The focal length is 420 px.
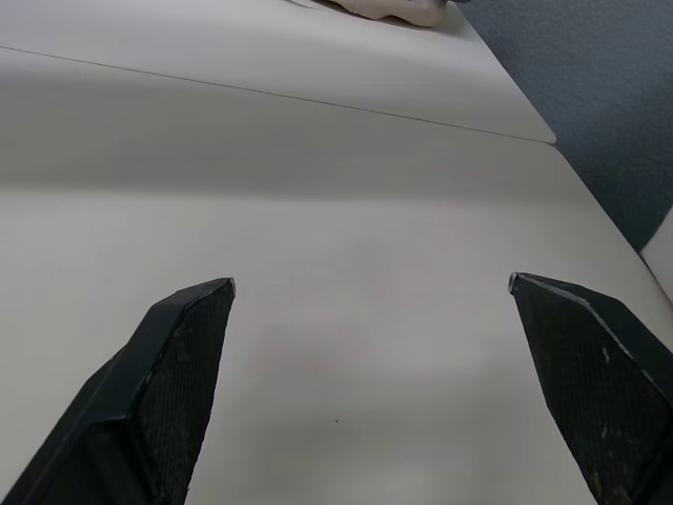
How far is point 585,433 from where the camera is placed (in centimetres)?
7.2

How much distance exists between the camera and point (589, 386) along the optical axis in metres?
0.071

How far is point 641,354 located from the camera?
0.063 metres

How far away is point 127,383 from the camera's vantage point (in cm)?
5.9

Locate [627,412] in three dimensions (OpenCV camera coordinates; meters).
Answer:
(0.045, 0.025, 0.063)

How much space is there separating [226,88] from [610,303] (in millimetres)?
265

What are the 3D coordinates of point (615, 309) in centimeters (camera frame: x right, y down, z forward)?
(4.9, 1.0, 7.1)

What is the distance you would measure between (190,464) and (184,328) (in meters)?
0.025

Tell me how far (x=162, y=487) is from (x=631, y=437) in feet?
0.236

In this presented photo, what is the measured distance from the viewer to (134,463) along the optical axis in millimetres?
59

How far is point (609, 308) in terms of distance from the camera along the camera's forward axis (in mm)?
72

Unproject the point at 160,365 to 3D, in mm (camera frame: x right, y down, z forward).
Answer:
(-26, 17, 63)

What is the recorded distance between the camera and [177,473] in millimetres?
69

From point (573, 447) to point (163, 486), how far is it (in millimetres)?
72

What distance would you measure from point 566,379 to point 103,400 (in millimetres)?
79

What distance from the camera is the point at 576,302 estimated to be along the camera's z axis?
7.5 centimetres

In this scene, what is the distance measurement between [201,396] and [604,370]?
0.236 feet

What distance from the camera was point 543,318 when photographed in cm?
8.7
